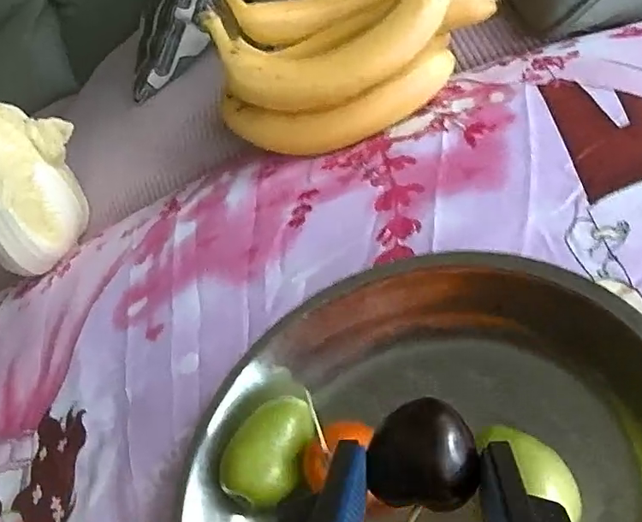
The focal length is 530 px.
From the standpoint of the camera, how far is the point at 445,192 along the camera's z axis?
297mm

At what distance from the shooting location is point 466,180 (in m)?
0.29

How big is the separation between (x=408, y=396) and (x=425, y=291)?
0.05 meters

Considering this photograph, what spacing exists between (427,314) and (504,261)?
4.7 centimetres

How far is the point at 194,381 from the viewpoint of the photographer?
0.995 feet

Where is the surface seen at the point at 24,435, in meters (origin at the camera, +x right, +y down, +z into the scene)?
(-0.246, 0.130, 0.360)

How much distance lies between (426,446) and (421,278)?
0.13 metres

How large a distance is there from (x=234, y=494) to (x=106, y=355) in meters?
0.18

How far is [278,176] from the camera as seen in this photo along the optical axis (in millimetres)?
377

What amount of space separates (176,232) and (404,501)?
0.32 meters

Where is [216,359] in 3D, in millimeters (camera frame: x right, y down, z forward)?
(-63, 57, 304)

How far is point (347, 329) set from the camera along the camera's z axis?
9.99 inches

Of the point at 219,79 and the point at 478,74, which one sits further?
the point at 219,79

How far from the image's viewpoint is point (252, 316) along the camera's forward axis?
0.31 meters

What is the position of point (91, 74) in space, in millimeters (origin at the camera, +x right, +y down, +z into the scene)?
(-488, -391, 974)

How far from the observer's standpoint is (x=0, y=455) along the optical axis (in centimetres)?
36.1

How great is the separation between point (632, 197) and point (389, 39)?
0.18m

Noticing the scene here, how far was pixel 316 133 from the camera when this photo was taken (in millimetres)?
364

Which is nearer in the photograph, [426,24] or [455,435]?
[455,435]

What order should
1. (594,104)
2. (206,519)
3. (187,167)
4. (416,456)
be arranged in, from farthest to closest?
(187,167) > (594,104) > (206,519) > (416,456)

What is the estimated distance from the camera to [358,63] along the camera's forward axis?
32.4 centimetres

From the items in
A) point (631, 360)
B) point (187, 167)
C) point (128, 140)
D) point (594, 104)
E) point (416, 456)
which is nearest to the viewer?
point (416, 456)

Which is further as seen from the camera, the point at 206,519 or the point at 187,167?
the point at 187,167
